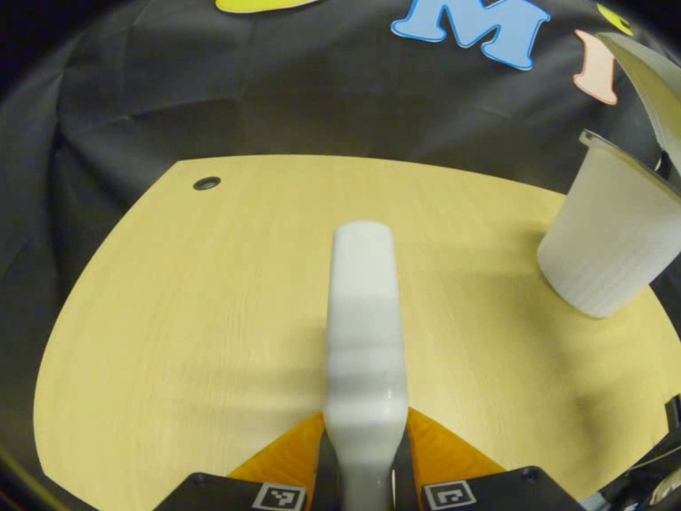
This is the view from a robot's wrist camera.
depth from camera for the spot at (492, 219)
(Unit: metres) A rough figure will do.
It's 0.50 m away.

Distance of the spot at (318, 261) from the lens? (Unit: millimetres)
Close to 374 mm.

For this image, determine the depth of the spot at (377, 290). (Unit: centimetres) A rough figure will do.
Roughly 14 cm from the viewpoint.

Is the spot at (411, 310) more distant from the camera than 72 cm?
nope

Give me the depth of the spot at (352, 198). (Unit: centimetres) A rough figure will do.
The spot at (352, 198) sits about 50 cm away.

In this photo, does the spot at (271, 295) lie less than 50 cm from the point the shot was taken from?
yep

